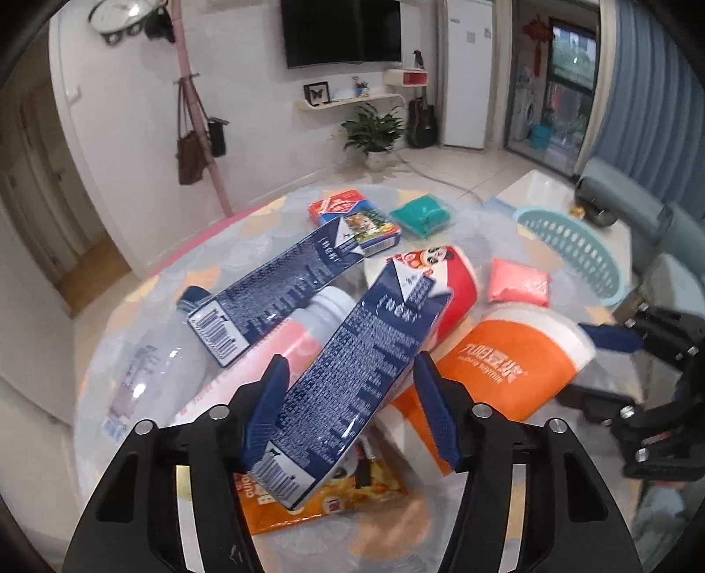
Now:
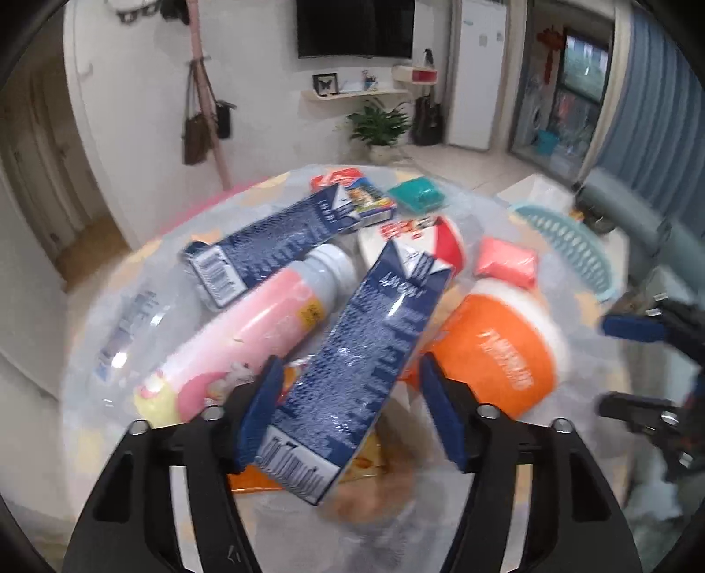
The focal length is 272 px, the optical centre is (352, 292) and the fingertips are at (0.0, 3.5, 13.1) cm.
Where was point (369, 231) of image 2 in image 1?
[374, 262]
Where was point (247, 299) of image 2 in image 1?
[251, 356]
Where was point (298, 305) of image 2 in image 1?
[305, 359]
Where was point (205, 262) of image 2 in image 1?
[203, 321]
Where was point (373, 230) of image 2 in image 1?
[378, 261]
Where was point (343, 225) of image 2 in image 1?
[347, 264]
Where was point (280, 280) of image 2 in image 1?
[284, 334]
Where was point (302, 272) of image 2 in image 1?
[307, 322]
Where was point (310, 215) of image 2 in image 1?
[311, 256]
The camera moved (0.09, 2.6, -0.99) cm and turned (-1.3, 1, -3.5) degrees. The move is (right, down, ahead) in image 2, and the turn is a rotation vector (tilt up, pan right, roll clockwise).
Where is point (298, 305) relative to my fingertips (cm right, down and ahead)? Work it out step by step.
Same point in image 1: (305, 359)
Lens distortion: small
Corrected for the turn = (305, 359) rotated by (1.3, -1, 3.5) degrees = (297, 350)
Shift in y = 350 - 305 = 45 px
Pixels from centre = 350 - 292 = 58 px
Depth = (focal length * move down - pixels from centre * move ahead) / shift = (272 * 2.6 - 58 * (-0.99)) / 45 = (707.2 - (-57.42)) / 45 = 764.62 / 45 = 17.0 cm
Right of the camera = (x - centre x) * depth / focal length = (298 - 352) * 17.0 / 272 = -3.4 cm
Down from the camera = (y - centre y) * depth / focal length = (305 - 292) * 17.0 / 272 = 0.8 cm
Offset = (right, down, depth) - fingertips = (-3.4, 0.8, 17.0) - (0.0, 3.5, 13.1) = (-3.4, -2.7, 3.9) cm
Would closing now pinch that exact spot? no
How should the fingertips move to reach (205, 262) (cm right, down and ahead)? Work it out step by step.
Same point in image 1: (203, 321)
Lens distortion: too large to triangulate
Depth ≈ 14.6 cm
Right of the camera ≈ -8.9 cm
Down from the camera ≈ -1.8 cm
Offset = (right, down, depth) - fingertips = (-8.9, -1.8, 14.6) - (0.0, 3.5, 13.1) = (-8.9, -5.3, 1.5) cm
Would closing now pinch that exact spot? no
